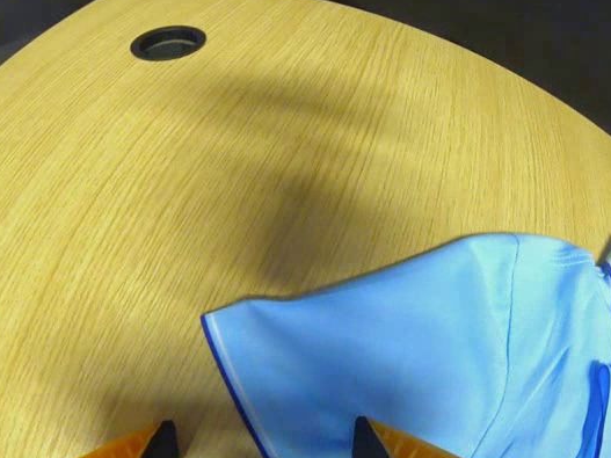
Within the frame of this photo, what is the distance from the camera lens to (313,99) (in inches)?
8.25

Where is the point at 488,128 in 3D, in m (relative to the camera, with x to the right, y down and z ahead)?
(0.126, -0.083, 0.226)

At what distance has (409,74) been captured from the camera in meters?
0.24

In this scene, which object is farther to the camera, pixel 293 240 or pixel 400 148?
pixel 400 148

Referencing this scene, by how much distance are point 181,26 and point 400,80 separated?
0.534ft

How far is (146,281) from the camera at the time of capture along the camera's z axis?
0.14m

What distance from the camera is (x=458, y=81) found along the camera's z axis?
0.808ft

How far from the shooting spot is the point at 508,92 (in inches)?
10.09

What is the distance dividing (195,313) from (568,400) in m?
0.20

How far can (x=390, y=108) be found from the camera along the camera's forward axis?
0.708 feet

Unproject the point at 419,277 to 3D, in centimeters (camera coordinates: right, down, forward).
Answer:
(5.2, 2.4, 16.1)

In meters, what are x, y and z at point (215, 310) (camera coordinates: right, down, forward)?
(-0.036, 0.037, 0.143)

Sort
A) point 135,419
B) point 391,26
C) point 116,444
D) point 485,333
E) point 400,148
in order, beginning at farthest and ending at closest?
point 391,26 → point 400,148 → point 485,333 → point 135,419 → point 116,444

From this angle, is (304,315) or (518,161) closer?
(304,315)

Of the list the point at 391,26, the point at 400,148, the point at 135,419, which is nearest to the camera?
the point at 135,419

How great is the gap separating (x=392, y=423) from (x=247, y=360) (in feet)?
0.23

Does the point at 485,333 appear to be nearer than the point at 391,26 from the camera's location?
Yes

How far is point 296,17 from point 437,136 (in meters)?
0.16

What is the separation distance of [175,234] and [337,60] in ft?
0.57

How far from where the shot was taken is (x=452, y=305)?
0.16m

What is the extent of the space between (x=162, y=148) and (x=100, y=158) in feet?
0.11

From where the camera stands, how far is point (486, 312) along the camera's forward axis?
16.1 cm

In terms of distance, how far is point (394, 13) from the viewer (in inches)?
10.95
